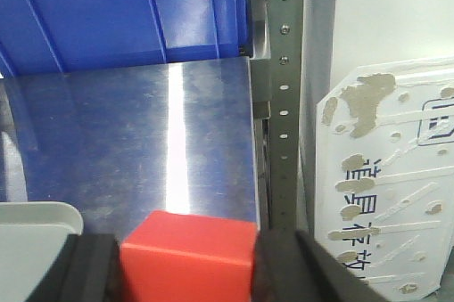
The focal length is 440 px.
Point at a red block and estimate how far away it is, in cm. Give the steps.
Location: (185, 274)
Edges: (124, 288), (249, 300)
Apparent span = √((249 - 124)² + (300 - 288)²) = 126 px
Physical span ≈ 3.0 cm
Distance = focal length · physical span / apparent span = 440 · 3.0 / 126 = 10.5 cm
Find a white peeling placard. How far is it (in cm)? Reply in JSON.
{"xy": [391, 175], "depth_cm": 84.1}
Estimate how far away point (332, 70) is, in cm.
72.4
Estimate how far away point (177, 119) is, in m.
0.438
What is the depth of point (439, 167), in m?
0.827
